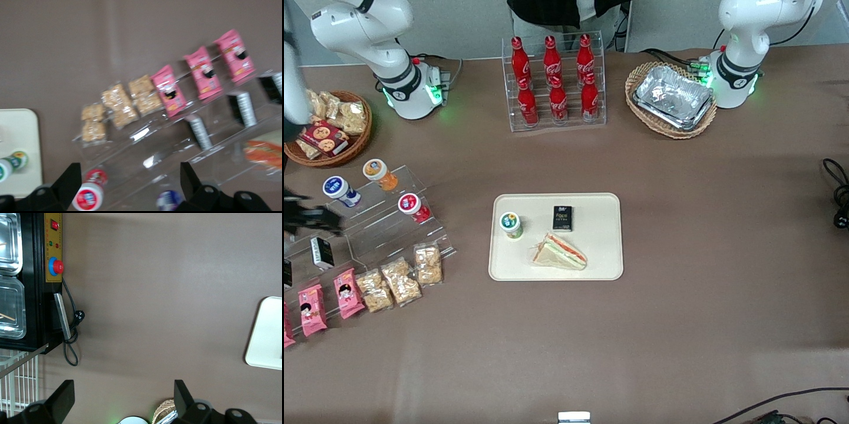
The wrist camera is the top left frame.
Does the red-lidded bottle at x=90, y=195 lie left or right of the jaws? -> Left.
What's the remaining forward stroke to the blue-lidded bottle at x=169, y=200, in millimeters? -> Around 155 millimeters.
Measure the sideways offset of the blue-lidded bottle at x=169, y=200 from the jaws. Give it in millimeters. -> Right: 60 millimeters.
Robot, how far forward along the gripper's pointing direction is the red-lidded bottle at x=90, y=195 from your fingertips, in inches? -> Around 6.4 inches.
